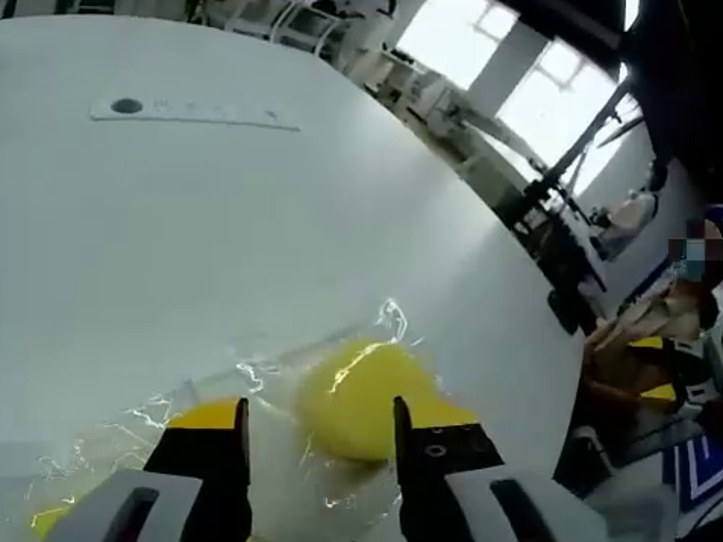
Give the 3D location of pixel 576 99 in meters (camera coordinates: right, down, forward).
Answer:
(3.133, -2.291, 3.273)

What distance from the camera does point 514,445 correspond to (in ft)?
0.86

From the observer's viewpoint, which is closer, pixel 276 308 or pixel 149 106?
pixel 276 308

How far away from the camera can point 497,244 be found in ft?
1.89

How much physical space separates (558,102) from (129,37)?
488.3 centimetres

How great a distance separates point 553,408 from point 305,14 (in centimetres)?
304.7

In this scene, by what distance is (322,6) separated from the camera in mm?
2081

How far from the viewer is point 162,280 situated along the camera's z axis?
0.595 feet

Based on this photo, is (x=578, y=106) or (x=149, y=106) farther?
(x=578, y=106)

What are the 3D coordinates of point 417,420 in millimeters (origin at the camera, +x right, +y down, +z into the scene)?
(16, 41, 81)

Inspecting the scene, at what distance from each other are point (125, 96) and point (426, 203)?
0.46m

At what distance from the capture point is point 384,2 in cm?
244.5

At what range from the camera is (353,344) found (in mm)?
188

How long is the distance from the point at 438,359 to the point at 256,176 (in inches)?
9.98

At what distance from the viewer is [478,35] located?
3795 millimetres

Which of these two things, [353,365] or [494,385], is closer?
[353,365]

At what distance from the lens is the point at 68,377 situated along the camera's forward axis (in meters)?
0.11

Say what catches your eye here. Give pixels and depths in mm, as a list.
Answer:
- white table (105,235): 170 mm
- round yellow silicone block (363,394): 168 mm
